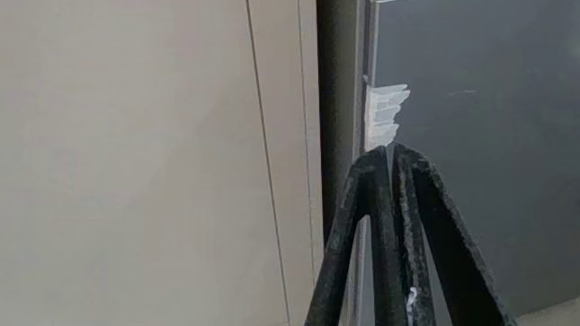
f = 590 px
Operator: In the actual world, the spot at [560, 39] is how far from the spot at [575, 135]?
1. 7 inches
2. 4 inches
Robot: 1
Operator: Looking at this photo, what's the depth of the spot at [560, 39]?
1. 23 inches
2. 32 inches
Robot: 1
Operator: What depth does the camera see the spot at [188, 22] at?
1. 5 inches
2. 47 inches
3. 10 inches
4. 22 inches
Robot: 4
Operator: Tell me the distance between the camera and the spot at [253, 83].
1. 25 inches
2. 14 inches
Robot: 1
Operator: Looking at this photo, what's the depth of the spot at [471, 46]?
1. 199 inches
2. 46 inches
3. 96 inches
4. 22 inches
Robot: 4
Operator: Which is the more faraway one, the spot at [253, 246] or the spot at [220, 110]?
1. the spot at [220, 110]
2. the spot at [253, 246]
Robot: 2
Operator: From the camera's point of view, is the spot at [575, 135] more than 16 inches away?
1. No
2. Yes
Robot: 2
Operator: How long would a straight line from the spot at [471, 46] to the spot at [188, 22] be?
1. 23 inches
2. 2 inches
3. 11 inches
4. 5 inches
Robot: 3
